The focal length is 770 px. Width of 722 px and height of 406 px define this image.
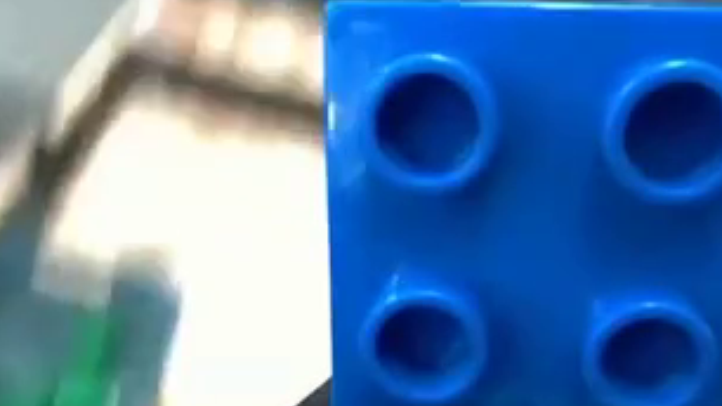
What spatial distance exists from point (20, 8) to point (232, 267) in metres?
2.098

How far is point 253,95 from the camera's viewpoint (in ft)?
2.373

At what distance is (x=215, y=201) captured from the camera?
0.622m

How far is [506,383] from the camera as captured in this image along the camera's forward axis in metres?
0.061

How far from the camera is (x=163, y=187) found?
24.45 inches

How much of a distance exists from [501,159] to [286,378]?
0.467 metres

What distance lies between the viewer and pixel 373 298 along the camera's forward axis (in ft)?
0.200

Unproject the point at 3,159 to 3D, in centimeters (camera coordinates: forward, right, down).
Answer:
(60.3, -27.2, -3.2)

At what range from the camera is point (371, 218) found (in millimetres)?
59

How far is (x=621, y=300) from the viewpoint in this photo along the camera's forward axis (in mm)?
59

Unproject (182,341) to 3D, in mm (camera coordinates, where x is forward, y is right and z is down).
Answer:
(512, -118, 93)

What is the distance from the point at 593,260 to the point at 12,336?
0.489 meters

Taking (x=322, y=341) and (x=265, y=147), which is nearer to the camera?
(x=322, y=341)

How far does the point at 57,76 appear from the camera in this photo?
7.046 feet

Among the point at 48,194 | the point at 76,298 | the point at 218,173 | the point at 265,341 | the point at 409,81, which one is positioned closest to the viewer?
the point at 409,81

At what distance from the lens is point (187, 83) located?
2.355ft

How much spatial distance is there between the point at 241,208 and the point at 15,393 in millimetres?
225

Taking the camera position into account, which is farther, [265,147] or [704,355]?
[265,147]

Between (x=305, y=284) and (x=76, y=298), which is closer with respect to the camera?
(x=76, y=298)

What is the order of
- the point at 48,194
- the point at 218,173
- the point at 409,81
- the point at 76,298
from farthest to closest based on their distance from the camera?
1. the point at 218,173
2. the point at 48,194
3. the point at 76,298
4. the point at 409,81

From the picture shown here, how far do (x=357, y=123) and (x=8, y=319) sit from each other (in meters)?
0.481

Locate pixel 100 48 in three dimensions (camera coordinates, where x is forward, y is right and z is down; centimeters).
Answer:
(72.0, -23.5, -13.9)

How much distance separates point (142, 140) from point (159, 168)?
0.124 feet
